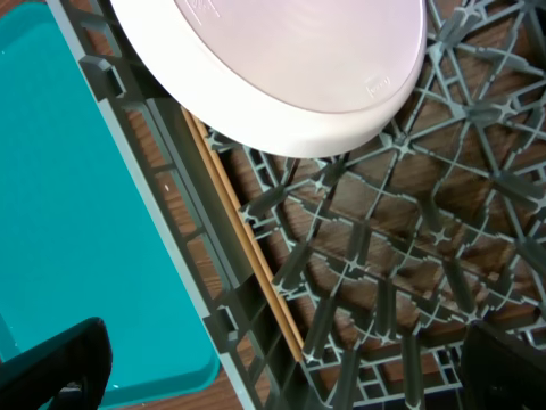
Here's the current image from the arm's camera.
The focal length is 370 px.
Input: Depth-wise, the spot at pixel column 11, row 43 or the plate seen at column 278, row 68: which comes first? Reply in plain English.
Output: Of the spot at pixel column 11, row 43 and the plate seen at column 278, row 68, the lower depth value goes to the plate seen at column 278, row 68.
Input: How far from the camera would you say the spot at pixel column 524, row 359 is? Reply in plain English.
Output: The spot at pixel column 524, row 359 appears at a camera distance of 7.0 cm.
Input: Does the spot at pixel column 185, row 310 appear closer to the camera than the spot at pixel column 215, row 88 in this picture? Reply YES or NO.
Output: NO
